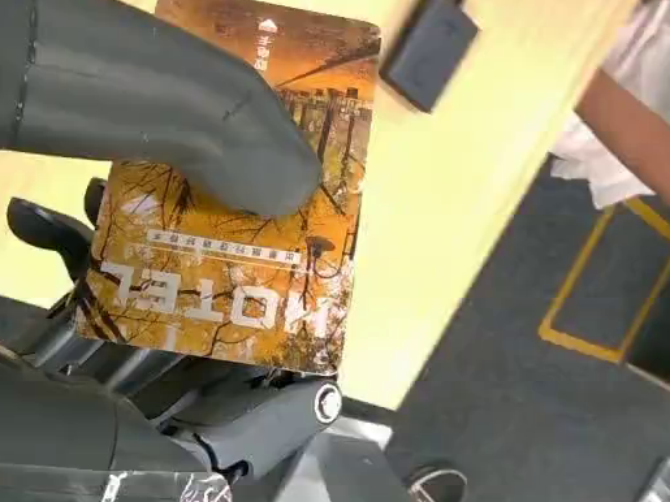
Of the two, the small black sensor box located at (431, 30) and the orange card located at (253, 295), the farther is the small black sensor box.
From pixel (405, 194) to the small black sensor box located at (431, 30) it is 12.4 cm.
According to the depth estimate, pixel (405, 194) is 45.9 cm from the camera.
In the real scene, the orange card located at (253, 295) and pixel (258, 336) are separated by 0.8 cm, point to point.
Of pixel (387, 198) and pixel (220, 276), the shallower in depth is pixel (220, 276).
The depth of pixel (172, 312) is 11.0 cm.
